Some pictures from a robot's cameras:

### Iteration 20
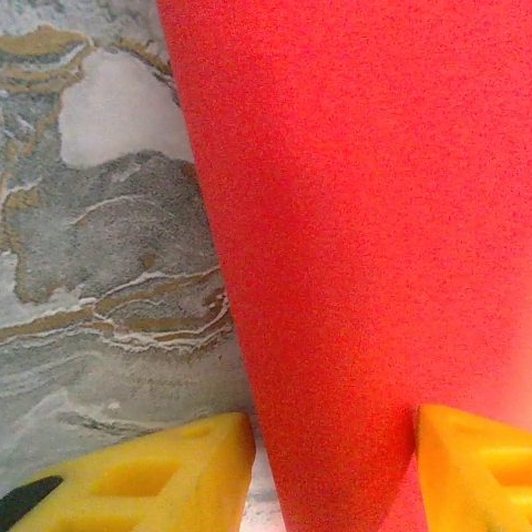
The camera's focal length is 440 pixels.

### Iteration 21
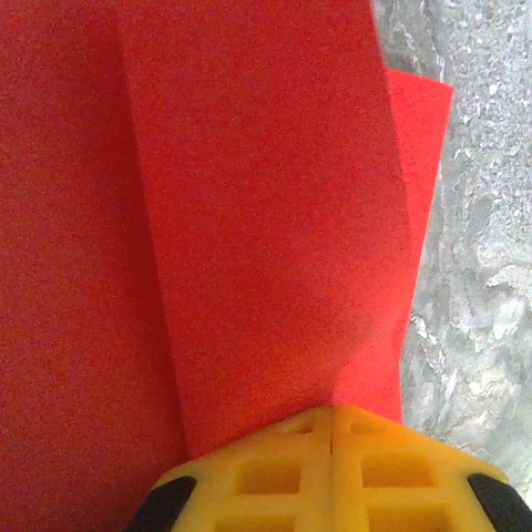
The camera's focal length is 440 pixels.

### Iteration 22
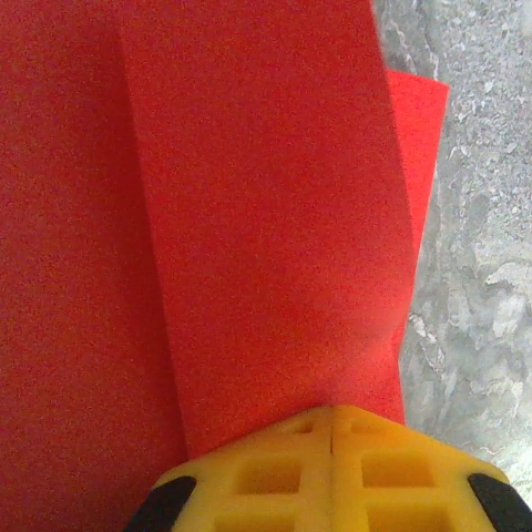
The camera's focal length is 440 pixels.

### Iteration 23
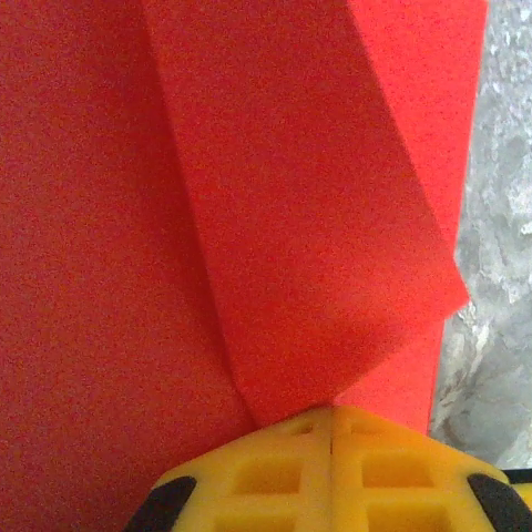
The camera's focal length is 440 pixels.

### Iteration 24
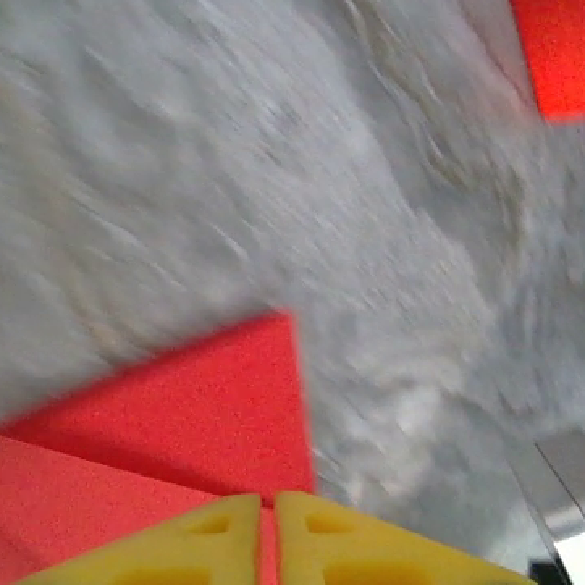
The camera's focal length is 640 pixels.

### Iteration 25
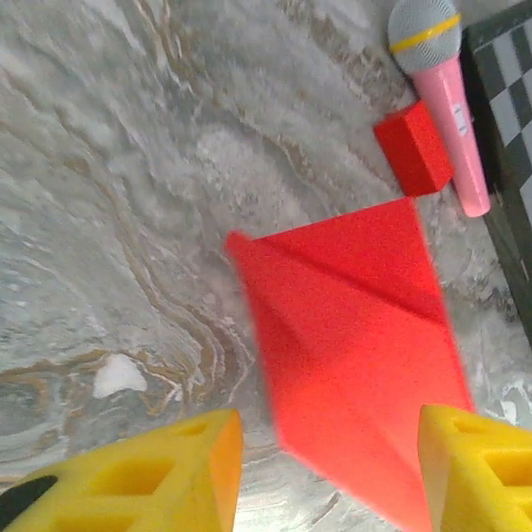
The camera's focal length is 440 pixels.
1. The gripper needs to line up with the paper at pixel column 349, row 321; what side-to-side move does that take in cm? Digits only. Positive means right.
1.0
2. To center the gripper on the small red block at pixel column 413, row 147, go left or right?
right
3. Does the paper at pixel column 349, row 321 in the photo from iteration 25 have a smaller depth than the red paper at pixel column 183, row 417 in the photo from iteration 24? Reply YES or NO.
NO
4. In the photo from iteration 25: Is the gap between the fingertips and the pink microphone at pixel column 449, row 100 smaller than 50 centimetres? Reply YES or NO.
YES
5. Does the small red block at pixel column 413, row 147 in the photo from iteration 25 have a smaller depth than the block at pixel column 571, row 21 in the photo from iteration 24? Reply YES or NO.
NO
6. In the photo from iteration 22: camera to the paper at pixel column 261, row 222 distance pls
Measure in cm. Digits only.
6.5
